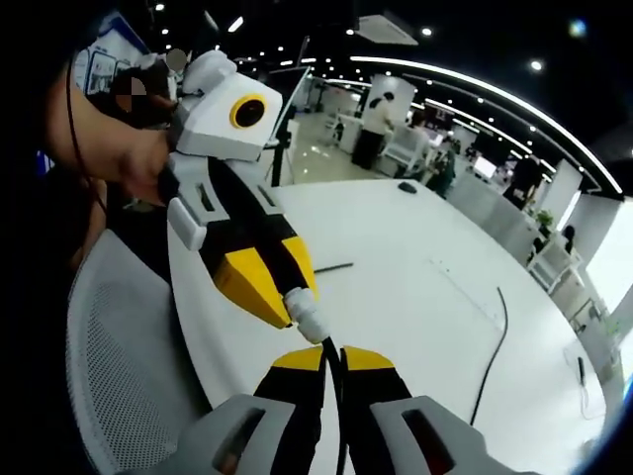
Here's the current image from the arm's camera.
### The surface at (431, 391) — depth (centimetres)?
24.9cm.

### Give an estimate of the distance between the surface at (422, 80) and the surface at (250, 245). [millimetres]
6316mm.

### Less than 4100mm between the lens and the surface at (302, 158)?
Yes.

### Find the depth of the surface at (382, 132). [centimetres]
300.6cm.

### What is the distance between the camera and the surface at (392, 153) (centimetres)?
265.7cm.

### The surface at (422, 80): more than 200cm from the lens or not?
Yes.

